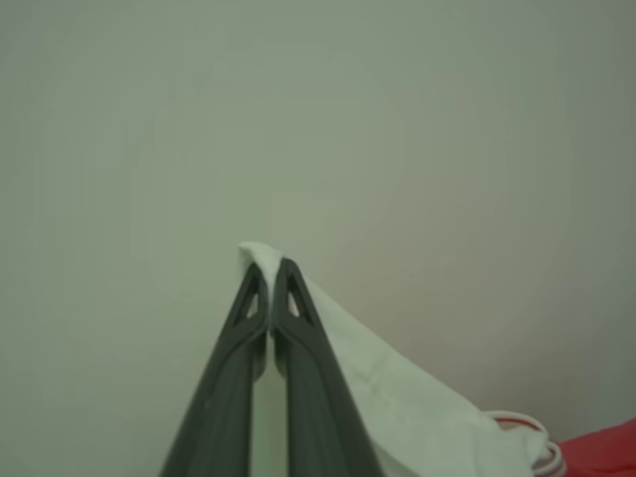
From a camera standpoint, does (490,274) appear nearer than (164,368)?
No

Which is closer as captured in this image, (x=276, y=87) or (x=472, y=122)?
(x=276, y=87)

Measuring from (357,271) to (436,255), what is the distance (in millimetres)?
76

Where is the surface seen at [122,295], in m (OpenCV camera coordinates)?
(-0.138, 0.041, 0.241)

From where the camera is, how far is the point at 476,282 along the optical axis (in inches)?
13.88

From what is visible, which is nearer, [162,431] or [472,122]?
[162,431]

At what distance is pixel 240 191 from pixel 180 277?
0.08m

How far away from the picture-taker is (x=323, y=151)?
29.3cm

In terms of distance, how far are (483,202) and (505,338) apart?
0.435 ft

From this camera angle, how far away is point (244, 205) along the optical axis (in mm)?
271

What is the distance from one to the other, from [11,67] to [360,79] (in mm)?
254

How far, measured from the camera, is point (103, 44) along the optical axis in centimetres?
23.0

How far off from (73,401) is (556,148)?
1.605 ft

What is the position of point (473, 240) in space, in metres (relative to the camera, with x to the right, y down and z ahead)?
(0.137, 0.002, 0.349)

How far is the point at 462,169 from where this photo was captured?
0.34 metres

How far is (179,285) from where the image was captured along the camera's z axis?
255 mm

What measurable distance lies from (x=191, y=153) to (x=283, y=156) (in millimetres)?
70

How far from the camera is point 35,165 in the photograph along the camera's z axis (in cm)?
21.7

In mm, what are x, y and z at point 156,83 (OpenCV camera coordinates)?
(-114, -111, 244)

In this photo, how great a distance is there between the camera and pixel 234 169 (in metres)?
0.27

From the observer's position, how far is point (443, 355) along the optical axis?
13.49 inches
